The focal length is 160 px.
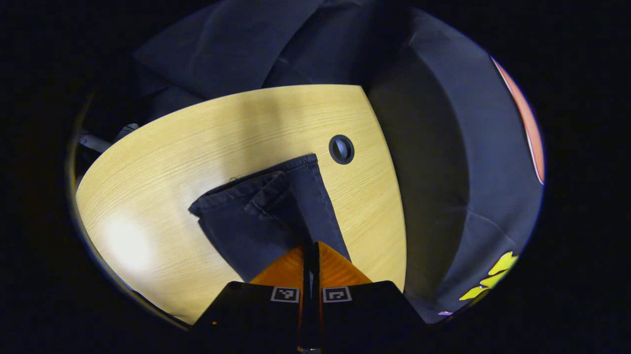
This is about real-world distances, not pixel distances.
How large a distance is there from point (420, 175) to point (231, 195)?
33.4cm

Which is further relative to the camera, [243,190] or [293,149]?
[293,149]

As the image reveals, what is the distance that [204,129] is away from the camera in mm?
170

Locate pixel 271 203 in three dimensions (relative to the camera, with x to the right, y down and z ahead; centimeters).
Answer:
(-5.9, 4.0, 20.3)

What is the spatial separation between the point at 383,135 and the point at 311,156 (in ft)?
0.702

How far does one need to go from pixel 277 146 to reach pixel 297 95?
0.116m

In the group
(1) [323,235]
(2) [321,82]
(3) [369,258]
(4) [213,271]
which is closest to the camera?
(4) [213,271]

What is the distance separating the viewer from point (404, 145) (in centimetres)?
29.1

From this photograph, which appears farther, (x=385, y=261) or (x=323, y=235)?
(x=385, y=261)

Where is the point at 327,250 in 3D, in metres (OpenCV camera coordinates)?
(0.011, 0.075, 0.128)

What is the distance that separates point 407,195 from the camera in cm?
33.2

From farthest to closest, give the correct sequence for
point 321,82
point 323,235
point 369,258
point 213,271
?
1. point 321,82
2. point 369,258
3. point 323,235
4. point 213,271

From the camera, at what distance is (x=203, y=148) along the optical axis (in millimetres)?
170

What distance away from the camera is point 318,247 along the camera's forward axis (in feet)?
0.441

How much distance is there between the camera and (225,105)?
18.6 cm

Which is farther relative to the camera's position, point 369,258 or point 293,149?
point 369,258

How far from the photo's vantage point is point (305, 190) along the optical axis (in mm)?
232

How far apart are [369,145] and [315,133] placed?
132 millimetres

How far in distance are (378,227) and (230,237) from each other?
0.291 meters

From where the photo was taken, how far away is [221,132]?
0.601 ft

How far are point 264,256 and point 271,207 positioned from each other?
3.21 inches

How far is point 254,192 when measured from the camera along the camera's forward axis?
0.193 m

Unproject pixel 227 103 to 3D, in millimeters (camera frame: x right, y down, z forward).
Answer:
(-130, -126, 187)
